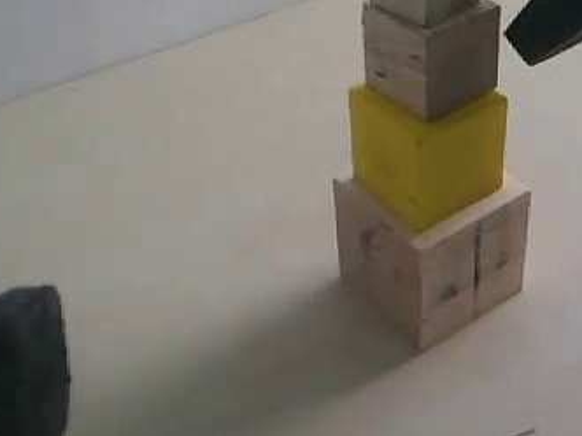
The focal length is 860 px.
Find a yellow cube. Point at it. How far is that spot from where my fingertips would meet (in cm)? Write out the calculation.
Where the fingertips would meet: at (402, 355), depth ≈ 12.0 cm
Yellow cube: at (426, 172), depth ≈ 42.7 cm
Forward = object depth − fingertip depth = 42.7 − 12.0 = 30.7 cm
Right of the fingertips ≈ 1.6 cm
Down from the fingertips ≈ -0.9 cm
Distance = √(forward² + right² + down²) = √(30.7² + 1.6² + (-0.9)²) = 30.8 cm
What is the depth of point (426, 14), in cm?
39.6
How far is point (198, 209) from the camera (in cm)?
58.6
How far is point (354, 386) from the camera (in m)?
0.462
